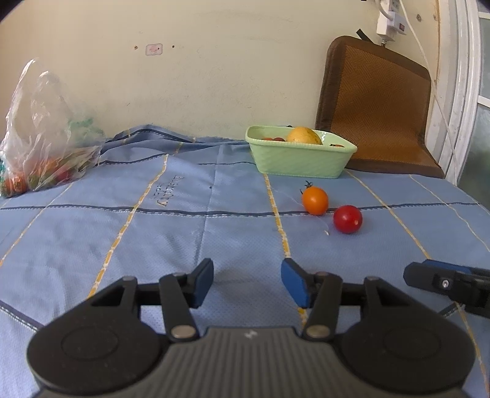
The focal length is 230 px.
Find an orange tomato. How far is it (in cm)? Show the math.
Position in the image: (315, 200)
Opposite edges: (301, 193), (328, 208)
Size in pixels = sqrt((328 - 301)^2 + (208 - 193)^2) = 31 px
Actual size ≈ 3.3 cm
Distance from the camera = focal length * actual size / size in pixels = 230 * 3.3 / 31 = 24.5 cm
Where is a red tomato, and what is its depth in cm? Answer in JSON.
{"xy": [348, 219], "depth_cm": 19.9}
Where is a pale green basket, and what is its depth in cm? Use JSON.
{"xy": [300, 160], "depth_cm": 30.8}
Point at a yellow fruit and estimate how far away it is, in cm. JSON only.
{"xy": [304, 135], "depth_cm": 33.3}
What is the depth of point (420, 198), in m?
0.29
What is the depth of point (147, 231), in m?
0.20
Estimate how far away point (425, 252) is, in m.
0.19
